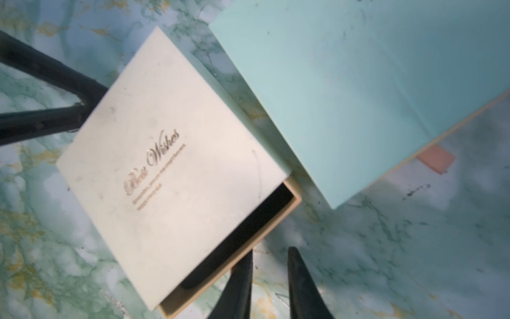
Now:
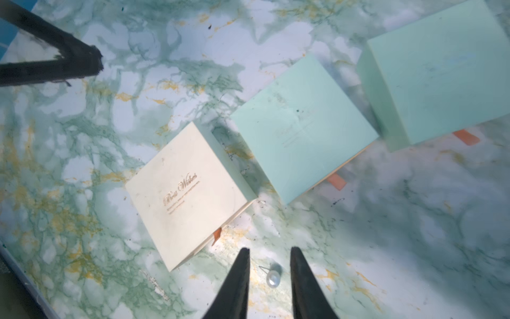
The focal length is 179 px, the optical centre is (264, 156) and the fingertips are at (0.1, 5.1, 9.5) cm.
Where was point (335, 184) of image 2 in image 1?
[430, 160]
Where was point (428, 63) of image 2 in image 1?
out of view
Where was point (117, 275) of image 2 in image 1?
[72, 296]
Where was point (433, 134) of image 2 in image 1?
out of view
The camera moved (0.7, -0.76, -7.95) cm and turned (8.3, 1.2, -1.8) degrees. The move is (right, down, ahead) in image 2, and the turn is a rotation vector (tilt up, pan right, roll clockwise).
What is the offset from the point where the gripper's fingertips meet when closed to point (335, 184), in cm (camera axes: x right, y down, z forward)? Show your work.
Same point in image 1: (430, 160)
Lens distortion: small
Corrected for the turn = (430, 160) rotated by (-8.3, -1.2, 1.8) degrees = (425, 191)
Disparity in x = 425 - 335 = 90 px
Pixels from centre = 425 - 264 = 161 px
Depth = (focal length * move right - pixels from centre * move ahead) / disparity = (179 * 0.7 - 161 * (-7.95)) / 90 = (125.3 - (-1279.95)) / 90 = 1405.25 / 90 = 15.6 cm
Right of the camera: about 6.2 cm
Down from the camera: about 2.2 cm
From the fingertips = (right, down, depth) - fingertips = (6.2, 2.2, 15.6) - (0.1, 5.1, 9.5) = (6.1, -2.9, 6.1) cm
Between the fingers? no
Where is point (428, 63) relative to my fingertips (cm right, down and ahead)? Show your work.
Same point in image 1: out of view, so can't triangulate
Depth by eye: about 14.4 cm
Right of the camera: about 13.2 cm
Down from the camera: about -7.1 cm
From the fingertips = (right, down, depth) - fingertips = (13.2, -7.1, 14.4) - (0.1, 5.1, 9.5) = (13.1, -12.2, 4.9) cm
Between the fingers? no
